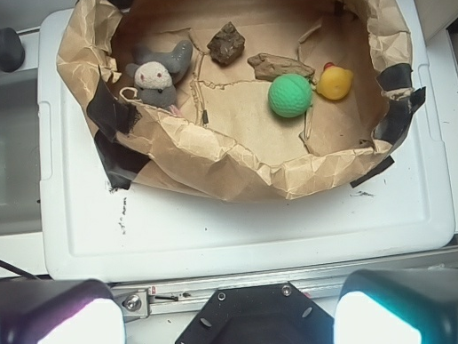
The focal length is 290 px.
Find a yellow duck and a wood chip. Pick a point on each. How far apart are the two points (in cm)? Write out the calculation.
Yellow duck: pixel (335, 81), depth ≈ 27.1 cm
Wood chip: pixel (280, 66), depth ≈ 28.3 cm
Offset in the image plane ≈ 5.3 cm
Depth offset = 28.3 - 27.1 = 1.2 cm
Straight-line distance = sqrt(offset in the image plane^2 + depth offset^2) = sqrt(5.3^2 + 1.2^2) = 5.4 cm
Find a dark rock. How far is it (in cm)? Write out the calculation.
Location: (226, 43)
Edge pixels: (212, 60), (239, 33)
Apparent span = sqrt((239 - 212)^2 + (60 - 33)^2) = 38 px
True span ≈ 3.7 cm
Distance = focal length * true span / apparent span = 290 * 3.7 / 38 = 28.2 cm
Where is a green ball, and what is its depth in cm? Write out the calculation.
Location: (291, 96)
Edge pixels: (268, 96), (311, 96)
Apparent span = 311 - 268 = 43 px
True span ≈ 4.0 cm
Distance = focal length * true span / apparent span = 290 * 4.0 / 43 = 27.0 cm
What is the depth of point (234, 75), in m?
0.301
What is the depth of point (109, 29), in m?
0.225
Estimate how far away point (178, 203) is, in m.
0.288
